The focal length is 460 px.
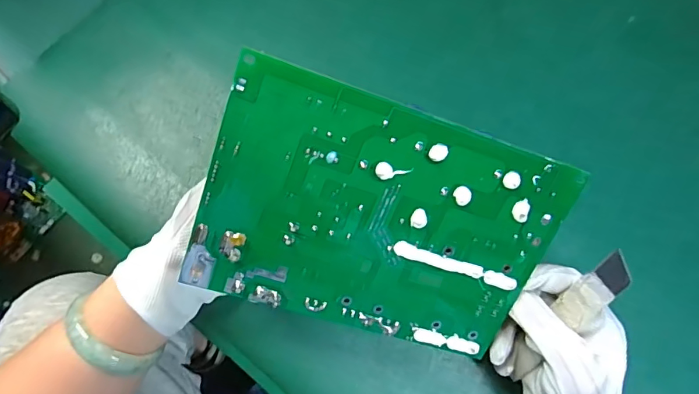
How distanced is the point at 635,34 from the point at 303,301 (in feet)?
1.24

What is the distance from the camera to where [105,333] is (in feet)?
0.95

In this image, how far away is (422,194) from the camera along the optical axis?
256mm

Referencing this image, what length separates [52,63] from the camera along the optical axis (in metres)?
0.38

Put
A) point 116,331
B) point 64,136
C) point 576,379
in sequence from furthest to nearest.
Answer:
point 64,136, point 116,331, point 576,379

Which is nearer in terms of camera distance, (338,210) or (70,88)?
(338,210)

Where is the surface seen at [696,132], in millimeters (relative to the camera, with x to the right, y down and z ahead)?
(297, -56, 399)

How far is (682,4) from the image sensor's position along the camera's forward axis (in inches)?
16.28

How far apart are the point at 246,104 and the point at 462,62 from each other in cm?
23.7

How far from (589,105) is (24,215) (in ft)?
2.85

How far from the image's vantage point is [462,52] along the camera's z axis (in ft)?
1.32

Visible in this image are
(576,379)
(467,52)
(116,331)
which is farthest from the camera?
(467,52)

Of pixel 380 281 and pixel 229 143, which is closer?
pixel 229 143

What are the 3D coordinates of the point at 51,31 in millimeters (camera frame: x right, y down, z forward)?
(-252, -139, 385)

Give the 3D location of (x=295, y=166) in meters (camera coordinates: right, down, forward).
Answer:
(-0.029, -0.016, 0.244)

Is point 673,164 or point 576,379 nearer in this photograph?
point 576,379

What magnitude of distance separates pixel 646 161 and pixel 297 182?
320mm

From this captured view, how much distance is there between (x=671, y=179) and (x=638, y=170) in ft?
0.09

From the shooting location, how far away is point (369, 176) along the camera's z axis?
24.9cm

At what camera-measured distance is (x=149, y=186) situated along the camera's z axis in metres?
0.36

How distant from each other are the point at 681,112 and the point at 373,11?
0.28 metres

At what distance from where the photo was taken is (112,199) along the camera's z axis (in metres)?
0.35

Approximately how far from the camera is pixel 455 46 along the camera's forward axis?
0.40 metres
